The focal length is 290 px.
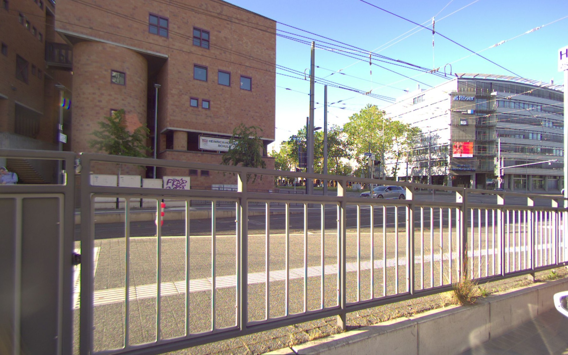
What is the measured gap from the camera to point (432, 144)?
233 ft

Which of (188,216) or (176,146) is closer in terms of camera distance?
(188,216)

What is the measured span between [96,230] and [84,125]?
21632 millimetres

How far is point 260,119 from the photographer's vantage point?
33.7 m

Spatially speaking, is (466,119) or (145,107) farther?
(466,119)

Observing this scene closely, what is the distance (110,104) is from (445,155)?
66494 mm

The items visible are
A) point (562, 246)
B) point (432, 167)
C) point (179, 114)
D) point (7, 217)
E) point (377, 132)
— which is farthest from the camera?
point (432, 167)

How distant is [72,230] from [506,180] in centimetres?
8348

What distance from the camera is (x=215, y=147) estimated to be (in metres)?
30.8

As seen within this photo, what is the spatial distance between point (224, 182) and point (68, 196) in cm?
1956

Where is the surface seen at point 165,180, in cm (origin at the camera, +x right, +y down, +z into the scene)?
(-545, 6, 1315)

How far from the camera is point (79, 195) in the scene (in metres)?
11.8

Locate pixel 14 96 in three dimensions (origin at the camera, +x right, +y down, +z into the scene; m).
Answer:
(-25.12, -7.41, 26.94)

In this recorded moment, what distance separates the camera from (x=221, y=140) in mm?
31099

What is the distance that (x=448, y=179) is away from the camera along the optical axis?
63.5 meters

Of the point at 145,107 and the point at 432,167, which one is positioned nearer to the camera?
the point at 145,107

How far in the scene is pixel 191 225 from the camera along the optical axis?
29.5 feet

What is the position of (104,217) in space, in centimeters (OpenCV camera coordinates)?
(-599, 120, 962)

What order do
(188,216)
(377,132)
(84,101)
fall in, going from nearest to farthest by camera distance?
(188,216)
(84,101)
(377,132)

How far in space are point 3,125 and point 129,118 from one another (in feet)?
35.3

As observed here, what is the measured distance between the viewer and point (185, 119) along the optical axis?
2891 centimetres

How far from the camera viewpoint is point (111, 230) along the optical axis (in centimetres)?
793

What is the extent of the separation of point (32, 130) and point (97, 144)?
1848 centimetres
